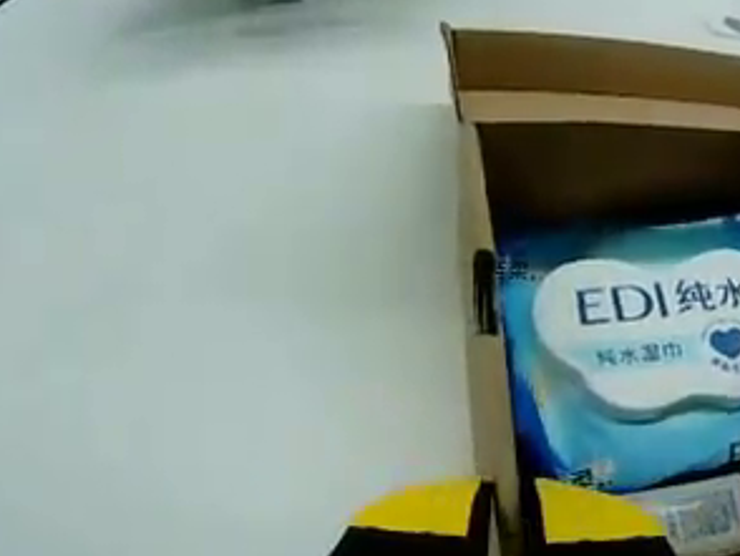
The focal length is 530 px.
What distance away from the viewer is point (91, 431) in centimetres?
22.8

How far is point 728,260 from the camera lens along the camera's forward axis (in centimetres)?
18.7

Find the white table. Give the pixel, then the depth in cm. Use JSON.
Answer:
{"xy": [134, 235], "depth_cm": 30.5}

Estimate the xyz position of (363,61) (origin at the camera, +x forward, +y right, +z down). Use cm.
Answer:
(39.8, -1.1, -16.9)

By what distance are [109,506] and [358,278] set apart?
168mm

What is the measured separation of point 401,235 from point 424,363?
7.7 centimetres

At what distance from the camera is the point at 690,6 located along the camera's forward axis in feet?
1.471

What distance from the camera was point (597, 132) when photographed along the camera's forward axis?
0.183 meters

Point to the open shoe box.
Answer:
[688,119]

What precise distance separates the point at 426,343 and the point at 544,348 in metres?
0.063

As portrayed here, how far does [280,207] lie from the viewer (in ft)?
0.995

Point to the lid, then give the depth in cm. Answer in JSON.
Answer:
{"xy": [700, 71], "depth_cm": 29.3}

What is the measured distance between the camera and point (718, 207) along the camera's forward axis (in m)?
0.201

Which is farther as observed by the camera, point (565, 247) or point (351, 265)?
point (351, 265)

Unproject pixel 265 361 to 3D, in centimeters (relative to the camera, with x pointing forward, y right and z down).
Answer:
(24.2, -5.0, 3.8)

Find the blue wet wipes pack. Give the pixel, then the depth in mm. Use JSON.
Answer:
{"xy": [675, 335], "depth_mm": 177}

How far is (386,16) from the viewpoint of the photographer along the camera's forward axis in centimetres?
44.9

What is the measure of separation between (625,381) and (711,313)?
4.8cm

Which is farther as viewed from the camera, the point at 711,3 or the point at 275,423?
the point at 711,3

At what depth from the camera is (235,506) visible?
0.202 metres

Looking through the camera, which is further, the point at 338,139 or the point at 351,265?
the point at 338,139
